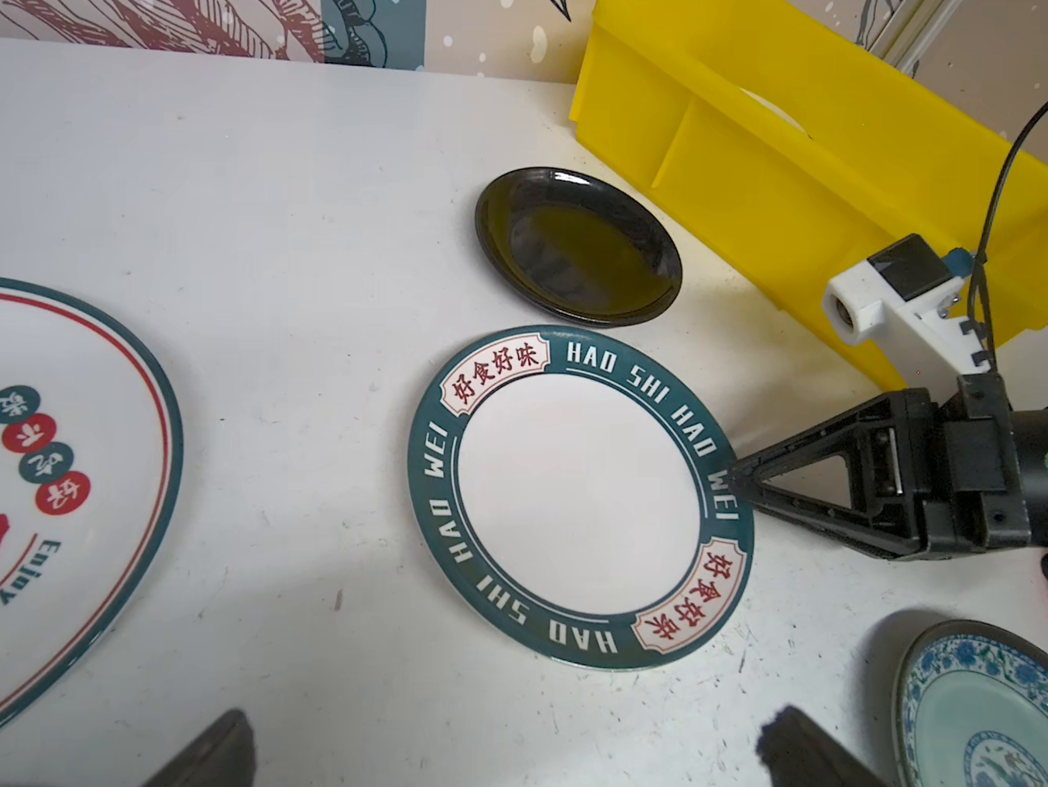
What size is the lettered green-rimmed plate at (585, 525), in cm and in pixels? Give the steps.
Actual span ≈ 18.0 cm
Edges: (433, 380), (729, 615)
Span in the image = sqrt((729 - 433)^2 + (615 - 380)^2) = 378 px
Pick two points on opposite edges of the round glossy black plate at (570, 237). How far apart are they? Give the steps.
Actual span ≈ 14.6 cm
Edges: (479, 197), (675, 295)
Span in the image = sqrt((675 - 479)^2 + (295 - 197)^2) = 219 px
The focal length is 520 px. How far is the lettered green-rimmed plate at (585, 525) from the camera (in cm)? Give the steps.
Distance from the camera = focal length * actual span / span in the image = 520 * 18.0 / 378 = 24.8 cm
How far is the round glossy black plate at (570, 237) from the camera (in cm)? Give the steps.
Distance from the camera = focal length * actual span / span in the image = 520 * 14.6 / 219 = 34.7 cm
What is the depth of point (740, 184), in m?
0.383
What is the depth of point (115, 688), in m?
0.187
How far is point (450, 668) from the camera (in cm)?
21.7
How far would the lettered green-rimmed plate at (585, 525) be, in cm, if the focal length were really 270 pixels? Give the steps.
Distance from the camera = focal length * actual span / span in the image = 270 * 18.0 / 378 = 12.9 cm
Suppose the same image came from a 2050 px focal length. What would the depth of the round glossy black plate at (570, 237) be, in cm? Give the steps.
Distance from the camera = focal length * actual span / span in the image = 2050 * 14.6 / 219 = 136.7 cm
